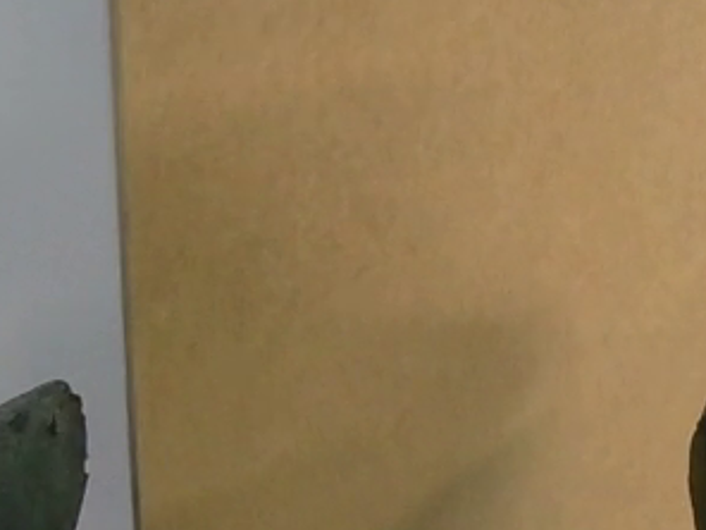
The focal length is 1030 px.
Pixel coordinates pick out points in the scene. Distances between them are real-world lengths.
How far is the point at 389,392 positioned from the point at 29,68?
13.64 inches

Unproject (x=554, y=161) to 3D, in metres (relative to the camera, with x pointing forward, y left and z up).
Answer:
(0.160, -0.032, 0.016)

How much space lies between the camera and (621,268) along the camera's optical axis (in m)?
0.183

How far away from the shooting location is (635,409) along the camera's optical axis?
0.204 meters

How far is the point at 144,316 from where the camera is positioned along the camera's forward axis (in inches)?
4.82

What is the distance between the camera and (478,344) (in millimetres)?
164

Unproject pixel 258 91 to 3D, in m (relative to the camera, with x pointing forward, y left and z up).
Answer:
(0.122, 0.011, 0.020)

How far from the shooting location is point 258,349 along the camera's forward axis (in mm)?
135

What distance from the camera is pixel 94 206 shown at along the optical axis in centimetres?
46.2

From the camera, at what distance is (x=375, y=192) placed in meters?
0.138

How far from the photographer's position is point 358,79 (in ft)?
0.427

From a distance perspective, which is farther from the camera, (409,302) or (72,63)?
(72,63)

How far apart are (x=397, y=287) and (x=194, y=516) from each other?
0.137 feet

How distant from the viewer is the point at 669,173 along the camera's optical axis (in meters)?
0.183

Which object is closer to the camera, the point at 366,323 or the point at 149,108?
the point at 149,108

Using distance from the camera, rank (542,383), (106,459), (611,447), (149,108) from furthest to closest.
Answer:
(106,459) > (611,447) > (542,383) > (149,108)

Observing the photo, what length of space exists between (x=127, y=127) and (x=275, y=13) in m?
0.022

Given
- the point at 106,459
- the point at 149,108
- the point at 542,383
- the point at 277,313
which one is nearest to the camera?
the point at 149,108

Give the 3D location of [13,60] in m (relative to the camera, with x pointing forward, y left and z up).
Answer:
(0.447, 0.142, 0.086)

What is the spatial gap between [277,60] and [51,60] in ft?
1.202

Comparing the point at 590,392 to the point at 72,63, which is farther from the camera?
the point at 72,63

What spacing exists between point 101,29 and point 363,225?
15.56 inches

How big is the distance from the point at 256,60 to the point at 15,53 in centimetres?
36.0
